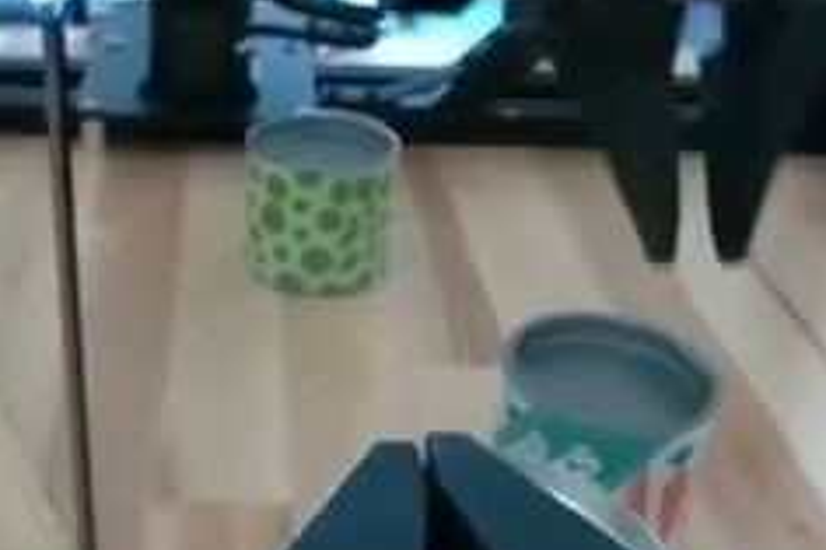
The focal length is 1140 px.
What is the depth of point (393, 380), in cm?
42.4
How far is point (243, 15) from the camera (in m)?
0.606
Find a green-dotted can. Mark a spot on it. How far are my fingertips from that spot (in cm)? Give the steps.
Where the fingertips would meet: at (417, 486), depth: about 11.0 cm
Green-dotted can: at (320, 152), depth: about 47.3 cm
Ahead = object depth - fingertip depth = 47.3 - 11.0 = 36.3 cm
Right of the fingertips: about -0.7 cm
Down from the fingertips: about -7.5 cm
Total distance = sqrt(ahead^2 + right^2 + down^2) = sqrt(36.3^2 + (-0.7)^2 + (-7.5)^2) = 37.1 cm
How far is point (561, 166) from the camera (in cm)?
59.9
